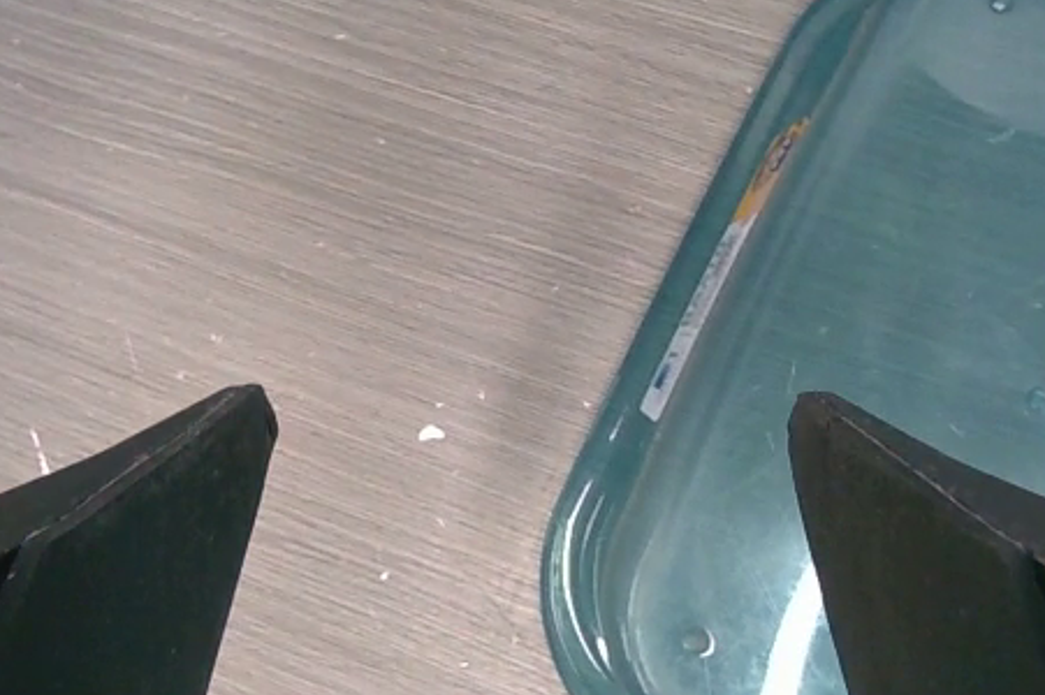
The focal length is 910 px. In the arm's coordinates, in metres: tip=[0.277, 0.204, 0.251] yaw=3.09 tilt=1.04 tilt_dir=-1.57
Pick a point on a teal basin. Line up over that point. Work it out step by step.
Teal basin: at (946, 316)
Going straight down, the gripper lands at: (588, 431)
Offset right in the picture ≈ 0.118 m
Offset up in the picture ≈ 0.034 m
Picture right, in the arm's axes = (cos(yaw), sin(yaw)) = (cos(3.09), sin(3.09)) = (-0.999, 0.052)
Picture up, in the arm's axes = (-sin(yaw), cos(yaw)) = (-0.052, -0.999)
Move = offset right × picture right + offset up × picture up = 0.118 × (-0.999, 0.052) + 0.034 × (-0.052, -0.999) = (-0.120, -0.028) m
Goal = tip + move = (0.277, 0.204) + (-0.120, -0.028) = (0.157, 0.176) m
Distance to move = √((-0.120)² + (-0.028)²) = 0.123 m
Lined up already (within 0.02 m)? 0.123 ≥ 0.02, so no
